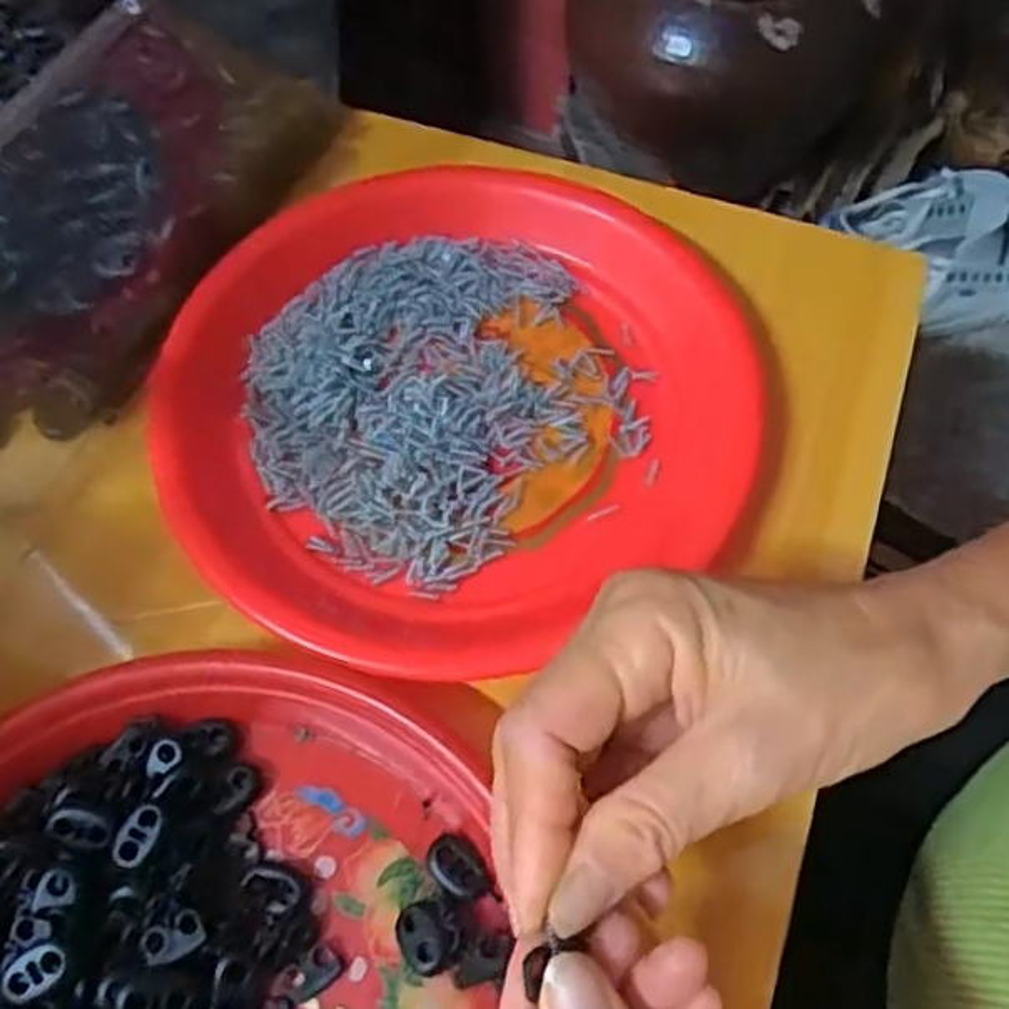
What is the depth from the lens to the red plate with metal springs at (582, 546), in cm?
37.4
